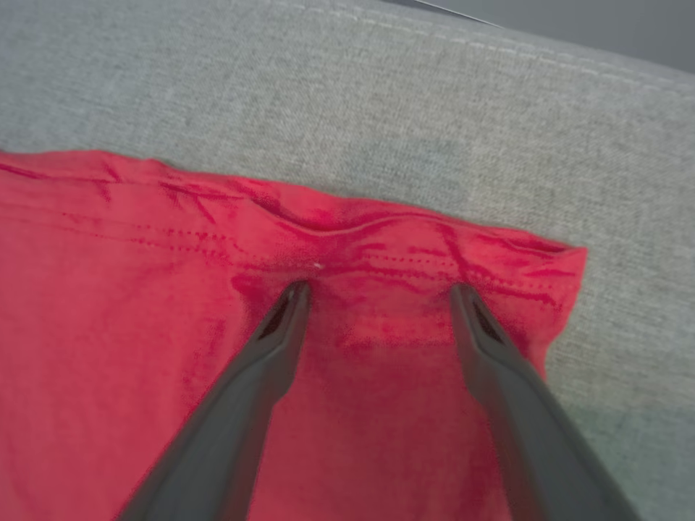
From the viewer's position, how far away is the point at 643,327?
9.9 centimetres

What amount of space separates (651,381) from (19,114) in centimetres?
24.7

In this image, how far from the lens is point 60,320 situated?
0.415 feet

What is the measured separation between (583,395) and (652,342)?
0.98 inches

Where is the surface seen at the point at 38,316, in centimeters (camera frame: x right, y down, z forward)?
(-10.8, 2.0, 12.6)

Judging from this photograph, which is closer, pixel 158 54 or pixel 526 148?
pixel 526 148

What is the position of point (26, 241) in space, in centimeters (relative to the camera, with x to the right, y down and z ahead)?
(-11.8, -0.7, 13.2)

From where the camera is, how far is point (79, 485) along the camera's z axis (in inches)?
4.97

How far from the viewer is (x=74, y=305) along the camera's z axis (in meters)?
0.126

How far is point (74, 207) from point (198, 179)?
0.162 feet

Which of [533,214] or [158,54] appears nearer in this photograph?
[533,214]

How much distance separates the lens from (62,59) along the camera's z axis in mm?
148

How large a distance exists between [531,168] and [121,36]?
16.9 cm

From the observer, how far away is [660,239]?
0.101 m

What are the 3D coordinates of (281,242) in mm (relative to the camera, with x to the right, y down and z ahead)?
(-23, -6, 123)

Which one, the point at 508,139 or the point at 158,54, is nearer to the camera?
the point at 508,139

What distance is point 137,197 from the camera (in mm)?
130

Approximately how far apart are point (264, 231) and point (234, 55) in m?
0.072

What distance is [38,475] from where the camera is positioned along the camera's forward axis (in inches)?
5.14

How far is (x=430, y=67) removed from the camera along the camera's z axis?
4.76 inches

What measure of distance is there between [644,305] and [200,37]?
0.600ft
